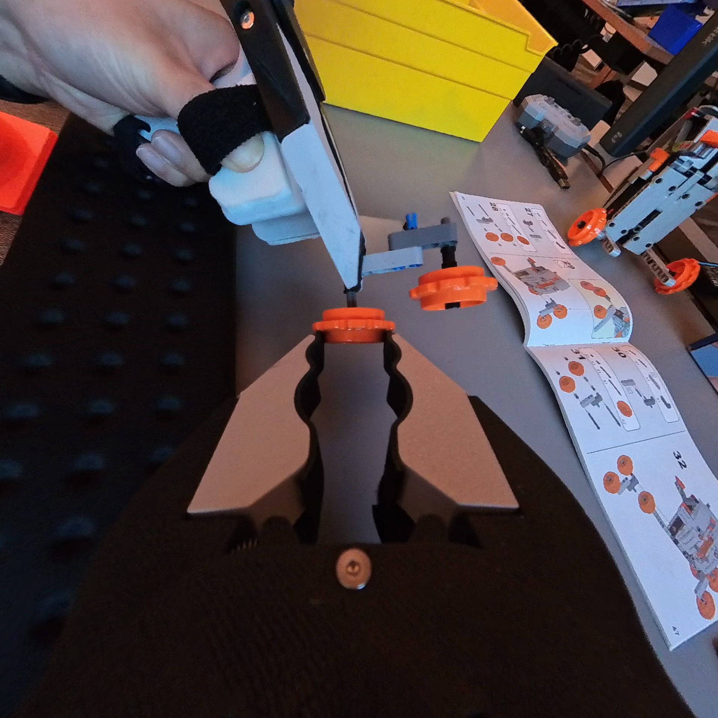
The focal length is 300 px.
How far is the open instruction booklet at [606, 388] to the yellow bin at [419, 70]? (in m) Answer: The distance is about 0.344 metres.
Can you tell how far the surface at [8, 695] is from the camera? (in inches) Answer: About 3.3 inches.
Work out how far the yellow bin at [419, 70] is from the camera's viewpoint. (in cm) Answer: Roughly 30.1 centimetres from the viewpoint.
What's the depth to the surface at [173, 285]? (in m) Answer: 0.154 metres, roughly.
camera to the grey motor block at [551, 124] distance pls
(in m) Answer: Around 0.412 metres.
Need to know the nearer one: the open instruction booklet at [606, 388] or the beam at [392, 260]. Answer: Going with the beam.
